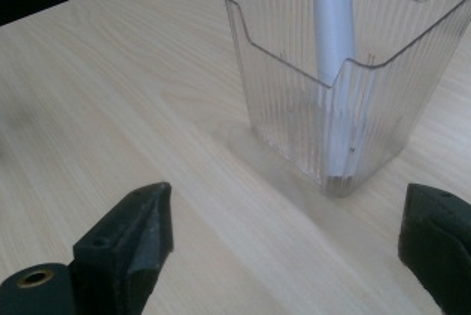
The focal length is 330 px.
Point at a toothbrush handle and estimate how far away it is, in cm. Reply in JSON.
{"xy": [333, 45], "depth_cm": 19.7}
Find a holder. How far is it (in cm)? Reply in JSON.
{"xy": [356, 112], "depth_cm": 15.6}
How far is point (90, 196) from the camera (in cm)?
23.9
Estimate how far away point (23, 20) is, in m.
0.418
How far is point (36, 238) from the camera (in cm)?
22.1
